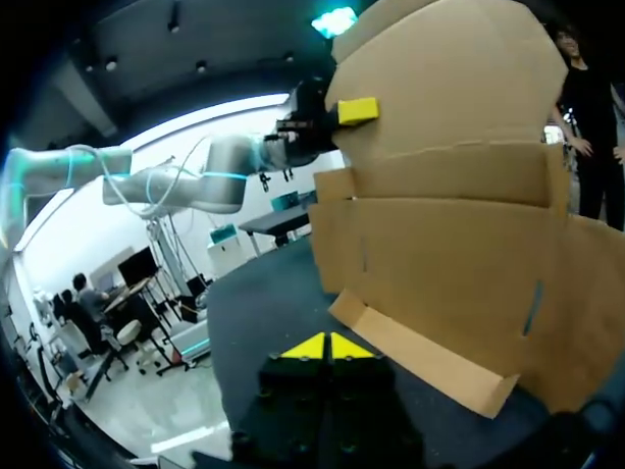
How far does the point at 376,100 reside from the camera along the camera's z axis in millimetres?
171

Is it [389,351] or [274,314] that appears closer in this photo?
[389,351]

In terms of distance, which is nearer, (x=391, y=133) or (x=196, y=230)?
(x=391, y=133)

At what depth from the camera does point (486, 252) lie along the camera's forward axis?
11.2cm

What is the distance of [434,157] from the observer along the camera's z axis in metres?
0.136

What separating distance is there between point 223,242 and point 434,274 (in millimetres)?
2755

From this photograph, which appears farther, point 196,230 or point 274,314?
point 196,230

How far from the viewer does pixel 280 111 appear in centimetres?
317.1

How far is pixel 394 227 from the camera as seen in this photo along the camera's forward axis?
195 mm

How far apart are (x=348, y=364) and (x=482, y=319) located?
0.133m

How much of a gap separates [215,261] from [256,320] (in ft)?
8.265

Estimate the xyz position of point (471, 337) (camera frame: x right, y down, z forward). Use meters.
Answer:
(0.139, 0.088, 0.132)

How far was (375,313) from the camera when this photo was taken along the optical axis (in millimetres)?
258

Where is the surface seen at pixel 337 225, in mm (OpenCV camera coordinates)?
(33, -11, 273)

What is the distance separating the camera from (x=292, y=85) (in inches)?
119.22

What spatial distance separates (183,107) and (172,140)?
583 mm

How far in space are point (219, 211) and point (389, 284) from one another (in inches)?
13.35

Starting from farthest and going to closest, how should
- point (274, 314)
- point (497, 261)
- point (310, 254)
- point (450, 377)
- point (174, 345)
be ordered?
point (174, 345) → point (310, 254) → point (274, 314) → point (450, 377) → point (497, 261)

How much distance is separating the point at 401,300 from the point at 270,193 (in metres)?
3.114

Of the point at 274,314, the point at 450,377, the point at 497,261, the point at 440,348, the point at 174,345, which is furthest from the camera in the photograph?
the point at 174,345

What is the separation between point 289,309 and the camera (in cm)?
34.8

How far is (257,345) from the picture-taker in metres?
0.275

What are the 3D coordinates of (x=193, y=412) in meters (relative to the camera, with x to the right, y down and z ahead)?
(-0.783, 1.081, 0.824)
